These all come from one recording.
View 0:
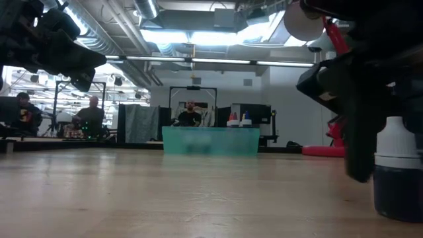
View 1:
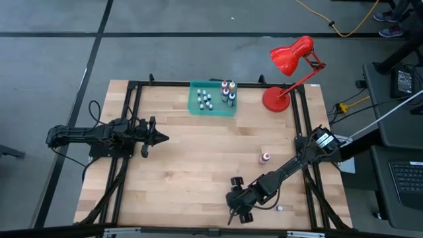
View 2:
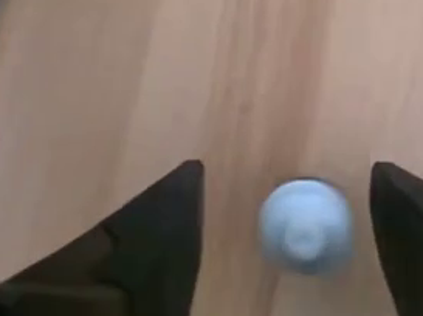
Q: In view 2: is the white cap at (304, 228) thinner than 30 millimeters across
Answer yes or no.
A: Yes.
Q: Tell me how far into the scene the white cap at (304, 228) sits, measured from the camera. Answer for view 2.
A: 91 millimeters.
